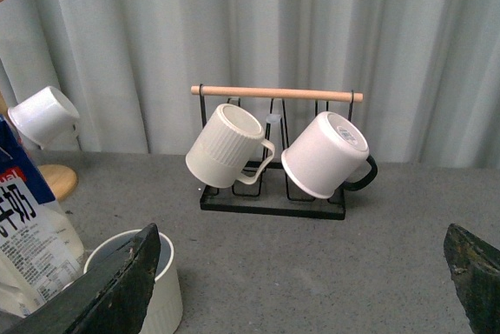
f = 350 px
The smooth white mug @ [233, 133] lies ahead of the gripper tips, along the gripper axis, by 0.325 m.
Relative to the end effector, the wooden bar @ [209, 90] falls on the left.
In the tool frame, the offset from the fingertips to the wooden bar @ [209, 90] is 0.095 m left, 0.105 m down and 0.418 m forward.
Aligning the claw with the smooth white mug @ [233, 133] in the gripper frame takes 0.053 m left and 0.131 m down.
